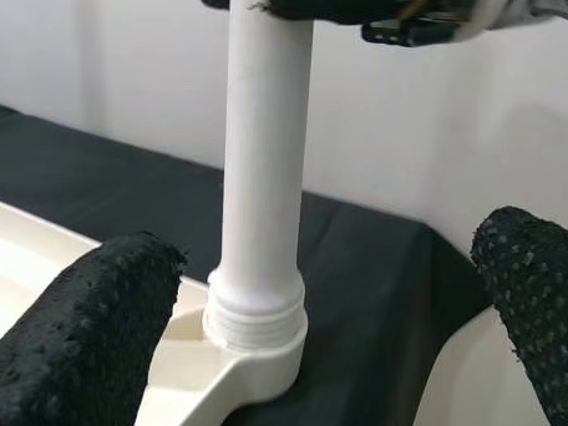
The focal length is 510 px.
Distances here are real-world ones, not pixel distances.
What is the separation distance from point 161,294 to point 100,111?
0.622 m

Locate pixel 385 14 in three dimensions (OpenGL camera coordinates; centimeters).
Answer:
(4.4, 8.7, -21.9)

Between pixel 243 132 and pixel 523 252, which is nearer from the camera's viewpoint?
pixel 523 252

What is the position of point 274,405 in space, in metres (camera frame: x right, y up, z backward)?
(-0.006, -0.116, -0.308)

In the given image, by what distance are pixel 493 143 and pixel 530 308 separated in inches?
15.88

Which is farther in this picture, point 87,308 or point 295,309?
point 295,309

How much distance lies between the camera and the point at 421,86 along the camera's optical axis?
1.510 feet

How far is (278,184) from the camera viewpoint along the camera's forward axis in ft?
0.911

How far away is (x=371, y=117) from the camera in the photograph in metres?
0.491

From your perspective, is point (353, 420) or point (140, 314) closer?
point (140, 314)

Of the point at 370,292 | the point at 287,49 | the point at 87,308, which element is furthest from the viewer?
the point at 370,292

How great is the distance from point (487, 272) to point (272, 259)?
8.05 inches

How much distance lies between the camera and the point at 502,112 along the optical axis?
0.437 meters

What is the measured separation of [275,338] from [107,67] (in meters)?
0.459

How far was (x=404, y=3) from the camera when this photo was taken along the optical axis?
0.217 meters

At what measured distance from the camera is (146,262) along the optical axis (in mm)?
86

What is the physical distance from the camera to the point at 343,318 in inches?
14.99

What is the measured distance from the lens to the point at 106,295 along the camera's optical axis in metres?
0.073

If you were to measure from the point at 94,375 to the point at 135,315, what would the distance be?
0.043 ft

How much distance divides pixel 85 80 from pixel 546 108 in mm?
533

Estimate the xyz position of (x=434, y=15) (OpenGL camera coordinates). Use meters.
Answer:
(0.070, 0.092, -0.232)

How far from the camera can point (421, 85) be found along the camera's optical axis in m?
0.460

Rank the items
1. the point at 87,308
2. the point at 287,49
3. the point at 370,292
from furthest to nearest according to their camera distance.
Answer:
the point at 370,292 > the point at 287,49 > the point at 87,308
